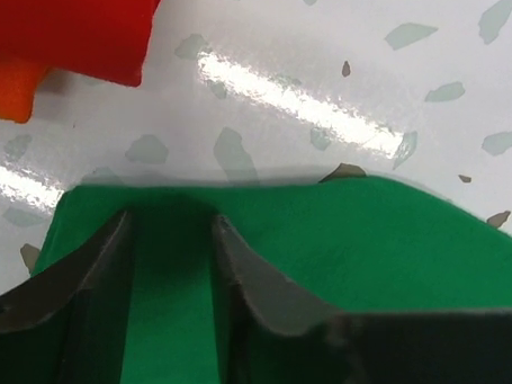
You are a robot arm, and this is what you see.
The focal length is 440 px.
Query: Determine the left-right offset of the green cloth at x=371, y=243 from the fingertips. A rough figure will do.
Result: The left/right displacement of the green cloth at x=371, y=243 relative to the tool tip is 3 inches to the right.
